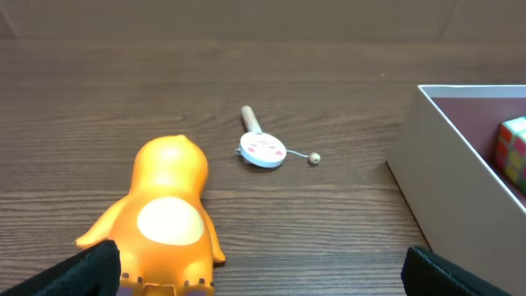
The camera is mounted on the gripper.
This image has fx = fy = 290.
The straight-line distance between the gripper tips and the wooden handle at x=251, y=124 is 0.249 m.
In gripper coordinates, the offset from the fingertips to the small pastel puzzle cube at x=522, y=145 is 0.236 m right, 0.038 m down and 0.168 m forward.
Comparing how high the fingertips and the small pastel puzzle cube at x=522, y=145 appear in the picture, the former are lower.
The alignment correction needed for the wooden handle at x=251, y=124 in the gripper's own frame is 0.015 m left and 0.047 m down.
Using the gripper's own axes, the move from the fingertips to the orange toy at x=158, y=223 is 0.060 m left, 0.038 m down and 0.060 m forward.
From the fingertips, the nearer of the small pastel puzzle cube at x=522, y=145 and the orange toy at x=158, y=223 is the orange toy.
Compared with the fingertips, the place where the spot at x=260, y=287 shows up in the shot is lower.
